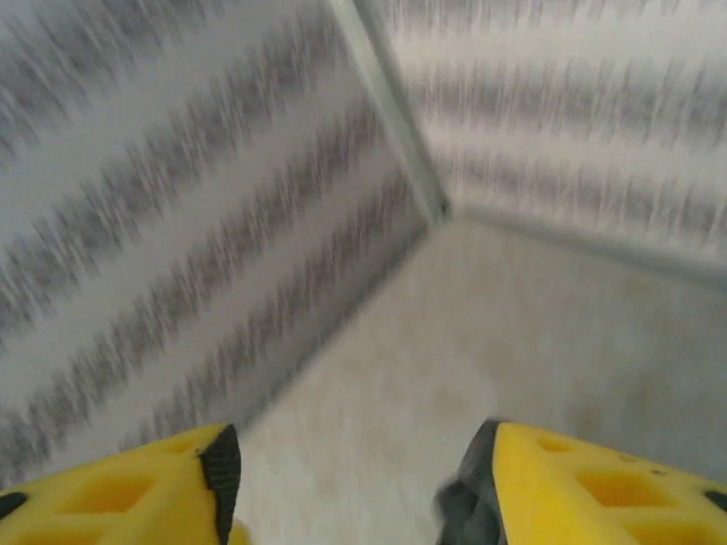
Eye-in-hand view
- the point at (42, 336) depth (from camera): 48.8 cm
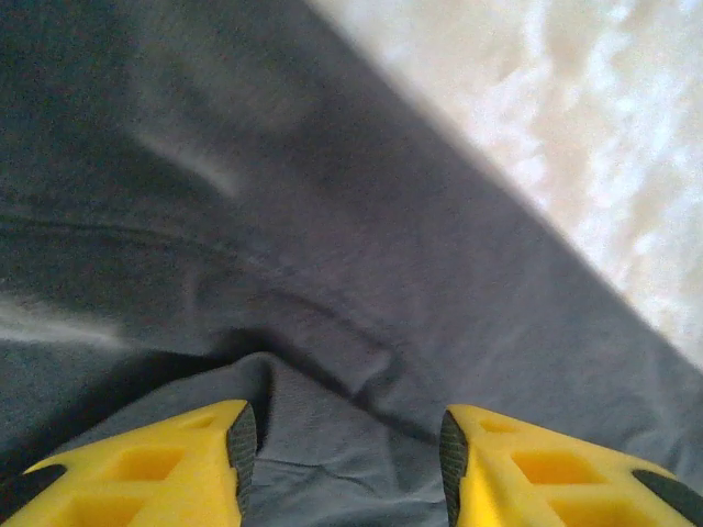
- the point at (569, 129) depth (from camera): 21.0 cm
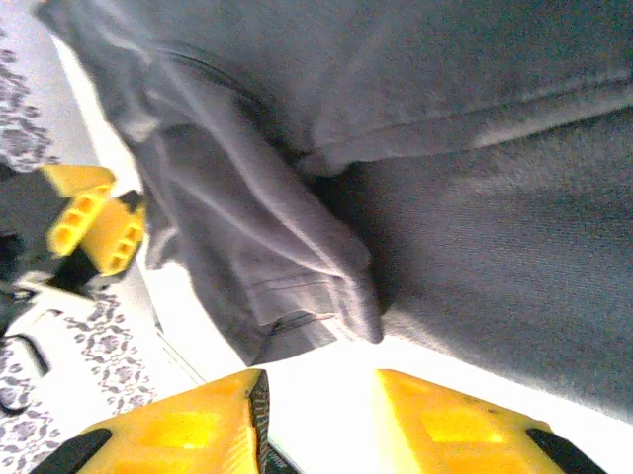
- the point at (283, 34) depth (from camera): 13.2 cm
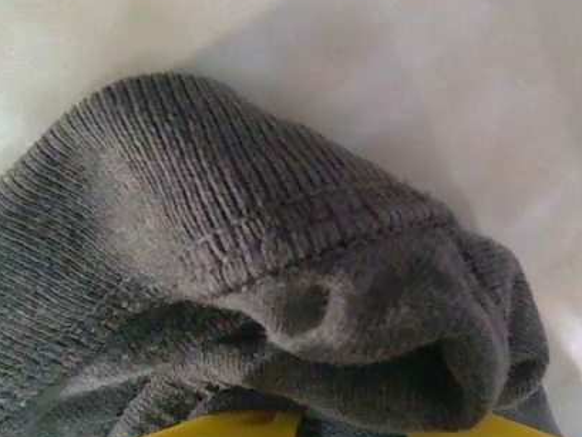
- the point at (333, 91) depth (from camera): 7.1 cm
